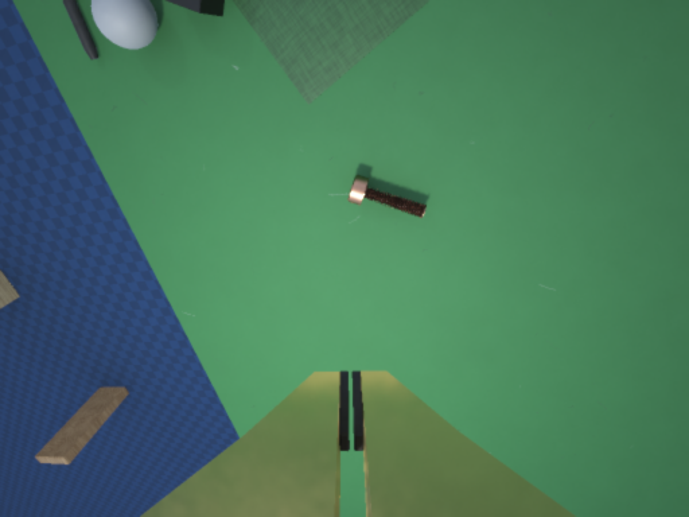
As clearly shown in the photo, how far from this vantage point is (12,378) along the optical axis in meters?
1.953

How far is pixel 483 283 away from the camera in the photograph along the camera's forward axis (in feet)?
1.094

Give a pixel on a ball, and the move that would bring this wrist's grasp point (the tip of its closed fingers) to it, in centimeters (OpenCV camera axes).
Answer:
(125, 22), offset (-14.6, -18.7, 14.8)

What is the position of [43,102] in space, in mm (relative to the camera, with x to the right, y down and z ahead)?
(-930, -481, 1152)

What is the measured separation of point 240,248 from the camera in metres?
0.362

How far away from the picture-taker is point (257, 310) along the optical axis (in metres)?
0.397

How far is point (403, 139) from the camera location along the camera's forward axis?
28.5 cm

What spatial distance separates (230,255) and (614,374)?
0.388m

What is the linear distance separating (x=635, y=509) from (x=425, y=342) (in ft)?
1.141

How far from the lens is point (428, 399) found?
1.367 ft

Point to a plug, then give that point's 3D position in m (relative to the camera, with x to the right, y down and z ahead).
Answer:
[81, 28], at (-0.198, -0.173, 0.280)

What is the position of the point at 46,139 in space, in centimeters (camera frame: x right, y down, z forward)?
(-97.1, -38.8, 121.4)

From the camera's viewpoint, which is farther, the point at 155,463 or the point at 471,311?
the point at 155,463

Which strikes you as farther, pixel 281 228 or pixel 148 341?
pixel 148 341

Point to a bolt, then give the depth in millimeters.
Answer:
(382, 197), 294 millimeters

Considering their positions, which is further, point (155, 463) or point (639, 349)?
point (155, 463)

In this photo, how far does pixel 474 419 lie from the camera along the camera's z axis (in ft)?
1.376

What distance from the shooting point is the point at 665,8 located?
0.222 m

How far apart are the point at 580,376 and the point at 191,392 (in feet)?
5.710

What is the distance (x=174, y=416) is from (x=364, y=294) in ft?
6.190
